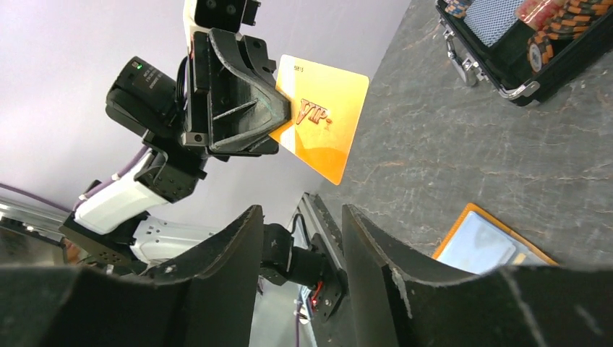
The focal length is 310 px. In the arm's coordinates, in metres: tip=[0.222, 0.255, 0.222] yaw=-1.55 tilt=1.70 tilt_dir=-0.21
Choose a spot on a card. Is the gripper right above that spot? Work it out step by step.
Card: pixel (322, 116)
Going straight down, the gripper lands at: (581, 324)
Offset right in the picture ≈ 0.032 m (as if seen from straight overhead; perspective puts the point's pixel left of the landing spot)
Offset up in the picture ≈ 0.039 m
Picture right, in the arm's axes = (cos(yaw), sin(yaw)) = (cos(-1.55), sin(-1.55)) = (0.021, -1.000)
Picture up, in the arm's axes = (-sin(yaw), cos(yaw)) = (1.000, 0.021)
Move = offset right × picture right + offset up × picture up = 0.032 × (0.021, -1.000) + 0.039 × (1.000, 0.021) = (0.040, -0.031) m
New position = tip + move = (0.222, 0.255) + (0.040, -0.031) = (0.262, 0.224) m
Length of the move = √(0.040² + (-0.031)²) = 0.051 m
Lined up (within 0.02 m)? 0.051 ≥ 0.02, so no
